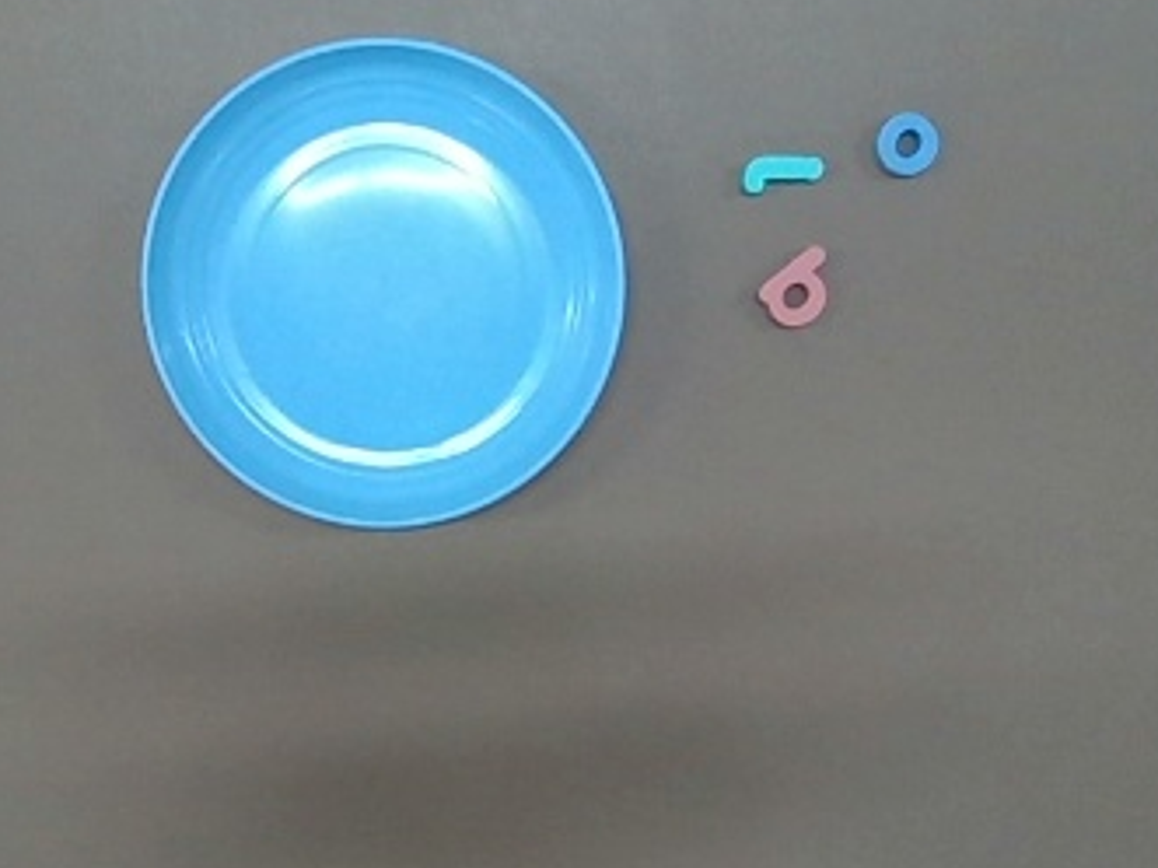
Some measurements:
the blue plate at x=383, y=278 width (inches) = 7.8
